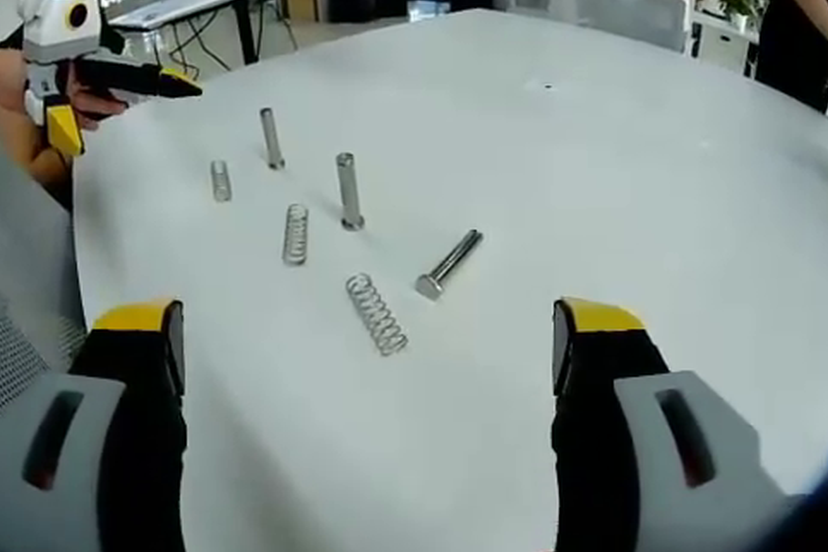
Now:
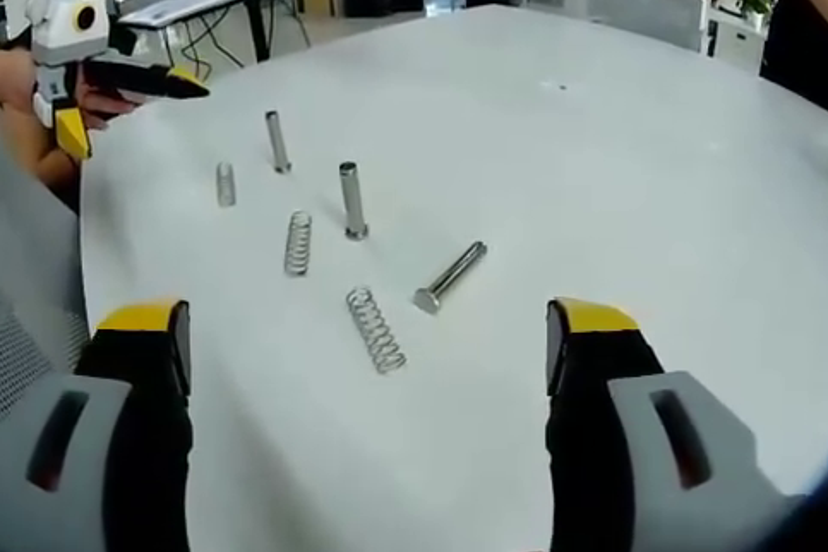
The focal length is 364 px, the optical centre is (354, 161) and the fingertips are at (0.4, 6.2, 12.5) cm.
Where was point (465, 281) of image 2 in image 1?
[463, 267]
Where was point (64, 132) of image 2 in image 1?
[56, 129]
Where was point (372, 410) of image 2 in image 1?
[373, 395]
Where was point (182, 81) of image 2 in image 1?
[175, 80]
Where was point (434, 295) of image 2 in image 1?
[436, 281]
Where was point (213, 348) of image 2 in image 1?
[205, 352]
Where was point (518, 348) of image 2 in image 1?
[520, 331]
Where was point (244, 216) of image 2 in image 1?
[239, 211]
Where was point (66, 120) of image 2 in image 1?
[57, 117]
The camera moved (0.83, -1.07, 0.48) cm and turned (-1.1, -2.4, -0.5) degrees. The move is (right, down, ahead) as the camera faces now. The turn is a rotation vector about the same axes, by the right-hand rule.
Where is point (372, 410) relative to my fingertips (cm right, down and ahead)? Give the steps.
Same point in image 1: (373, 395)
Lens distortion: too large to triangulate
Depth ≈ 14.6 cm
Right of the camera ≈ 0.9 cm
Down from the camera ≈ 12.1 cm
From the fingertips = (right, down, depth) − fingertips = (0.9, 12.1, 14.6) − (0.4, 6.2, 12.5) = (0.5, 5.9, 2.1) cm
Between the fingers? no
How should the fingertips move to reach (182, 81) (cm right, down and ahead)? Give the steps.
Same point in image 1: (175, 80)
Lens distortion: too large to triangulate
Depth ≈ 29.4 cm
Right of the camera ≈ -15.4 cm
Down from the camera ≈ -7.2 cm
From the fingertips = (right, down, depth) − fingertips = (-15.4, -7.2, 29.4) − (0.4, 6.2, 12.5) = (-15.8, -13.4, 16.9) cm
Between the fingers? no
